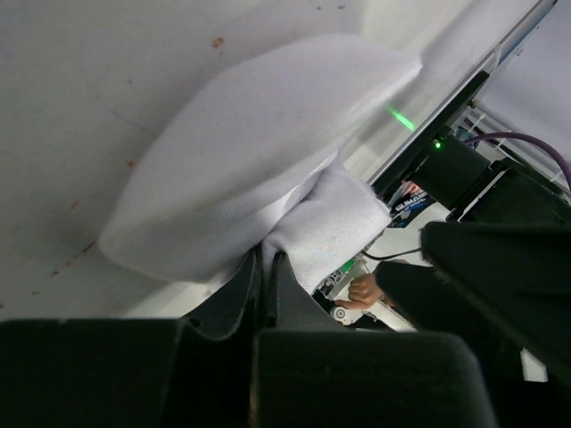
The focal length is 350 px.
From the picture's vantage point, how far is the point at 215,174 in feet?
0.228

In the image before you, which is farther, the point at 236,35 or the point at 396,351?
the point at 236,35

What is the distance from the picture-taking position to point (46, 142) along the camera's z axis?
51 millimetres

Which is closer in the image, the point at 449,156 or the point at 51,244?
the point at 51,244

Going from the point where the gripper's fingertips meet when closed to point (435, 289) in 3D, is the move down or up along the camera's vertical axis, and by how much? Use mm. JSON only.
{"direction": "down", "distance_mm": 21}

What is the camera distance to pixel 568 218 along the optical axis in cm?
29.9

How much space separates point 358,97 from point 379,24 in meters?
0.053

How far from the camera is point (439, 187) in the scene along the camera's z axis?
0.351m

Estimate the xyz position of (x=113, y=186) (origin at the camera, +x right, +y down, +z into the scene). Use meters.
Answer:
(-0.033, -0.006, 0.068)

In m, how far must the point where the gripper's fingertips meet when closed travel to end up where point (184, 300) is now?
0.042

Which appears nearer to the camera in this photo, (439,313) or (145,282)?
(145,282)

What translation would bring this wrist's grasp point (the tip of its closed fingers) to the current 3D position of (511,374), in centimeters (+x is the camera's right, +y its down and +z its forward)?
(11.8, 6.0, 2.0)

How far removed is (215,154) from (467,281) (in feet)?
0.322

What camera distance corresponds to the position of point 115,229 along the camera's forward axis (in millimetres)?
75

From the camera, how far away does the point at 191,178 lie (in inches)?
2.77

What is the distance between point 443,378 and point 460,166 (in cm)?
35.3

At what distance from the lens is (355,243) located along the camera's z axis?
0.155 meters

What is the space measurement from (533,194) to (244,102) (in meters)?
0.325

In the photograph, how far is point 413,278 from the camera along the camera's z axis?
0.187 m

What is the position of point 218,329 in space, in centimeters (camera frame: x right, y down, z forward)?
(-1.3, 2.3, 7.0)

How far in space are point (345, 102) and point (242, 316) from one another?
5.1cm

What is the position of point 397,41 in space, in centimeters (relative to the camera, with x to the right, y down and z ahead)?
(4.2, -6.5, 12.8)

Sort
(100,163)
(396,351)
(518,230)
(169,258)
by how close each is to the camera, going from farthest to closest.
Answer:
(518,230)
(169,258)
(100,163)
(396,351)

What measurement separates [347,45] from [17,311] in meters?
0.090

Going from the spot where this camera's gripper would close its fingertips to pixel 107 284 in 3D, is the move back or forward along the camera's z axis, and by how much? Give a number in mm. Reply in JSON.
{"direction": "back", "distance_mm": 57}

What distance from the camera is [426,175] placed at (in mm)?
354

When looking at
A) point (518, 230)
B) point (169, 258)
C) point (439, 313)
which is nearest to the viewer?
point (169, 258)
